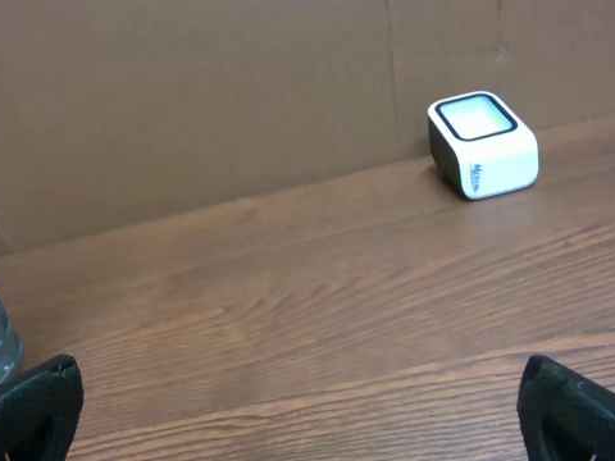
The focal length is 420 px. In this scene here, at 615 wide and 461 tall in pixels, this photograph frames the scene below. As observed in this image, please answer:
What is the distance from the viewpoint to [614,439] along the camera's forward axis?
0.203 ft

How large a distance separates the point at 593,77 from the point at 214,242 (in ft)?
1.883

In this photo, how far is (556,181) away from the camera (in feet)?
1.590

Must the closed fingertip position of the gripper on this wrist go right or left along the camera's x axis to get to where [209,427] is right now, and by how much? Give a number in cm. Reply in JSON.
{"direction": "left", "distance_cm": 6.5}

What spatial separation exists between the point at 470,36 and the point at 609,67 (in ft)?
0.690

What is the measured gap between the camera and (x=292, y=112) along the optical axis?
58.1cm

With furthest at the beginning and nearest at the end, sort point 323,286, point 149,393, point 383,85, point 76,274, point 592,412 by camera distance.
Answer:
point 383,85 → point 76,274 → point 323,286 → point 149,393 → point 592,412

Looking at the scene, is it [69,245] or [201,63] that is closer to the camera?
[201,63]

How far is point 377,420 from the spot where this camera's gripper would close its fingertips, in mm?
202

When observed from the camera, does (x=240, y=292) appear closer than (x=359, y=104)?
Yes

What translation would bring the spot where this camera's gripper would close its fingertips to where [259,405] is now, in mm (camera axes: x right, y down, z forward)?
(-30, 92, 202)

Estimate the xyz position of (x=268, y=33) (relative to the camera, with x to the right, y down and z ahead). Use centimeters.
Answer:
(-5.0, -25.2, 53.1)

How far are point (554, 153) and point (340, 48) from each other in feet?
1.015

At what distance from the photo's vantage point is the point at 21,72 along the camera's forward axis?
0.528 metres

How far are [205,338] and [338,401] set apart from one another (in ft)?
0.465

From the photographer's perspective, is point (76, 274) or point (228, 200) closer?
point (76, 274)

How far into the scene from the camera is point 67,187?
0.605m

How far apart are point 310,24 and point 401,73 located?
138 mm

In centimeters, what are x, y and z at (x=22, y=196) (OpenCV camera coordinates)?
(-42.8, -5.1, 60.6)

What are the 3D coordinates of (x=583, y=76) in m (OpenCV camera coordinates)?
(0.387, -0.217, 0.593)

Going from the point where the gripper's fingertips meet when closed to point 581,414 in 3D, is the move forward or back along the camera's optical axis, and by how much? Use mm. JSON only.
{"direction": "back", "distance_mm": 26}

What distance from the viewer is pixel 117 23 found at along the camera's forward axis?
511mm

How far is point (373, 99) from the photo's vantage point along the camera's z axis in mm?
582

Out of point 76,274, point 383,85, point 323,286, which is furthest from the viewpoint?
point 383,85

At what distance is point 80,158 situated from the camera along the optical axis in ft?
1.922

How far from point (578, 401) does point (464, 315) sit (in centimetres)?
27.7

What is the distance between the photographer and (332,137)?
602mm
